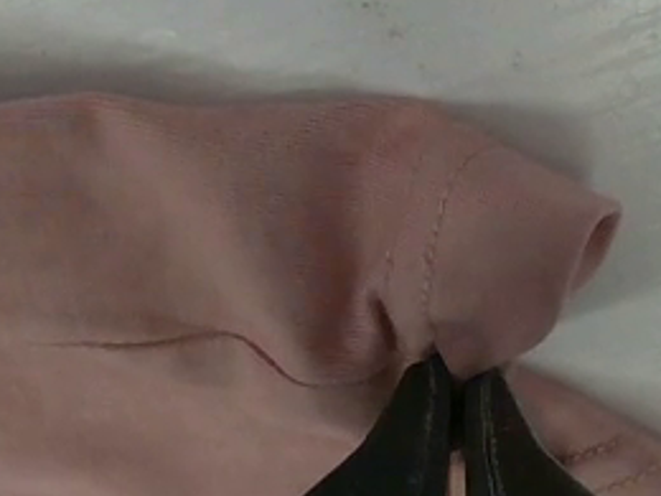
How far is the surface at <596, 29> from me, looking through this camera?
13 cm.
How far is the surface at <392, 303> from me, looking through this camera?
15 cm.
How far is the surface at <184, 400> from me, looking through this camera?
16 cm.
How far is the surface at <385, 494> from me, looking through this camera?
9 cm.
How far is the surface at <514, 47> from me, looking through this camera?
13 cm.
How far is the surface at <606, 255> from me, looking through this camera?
14 cm.
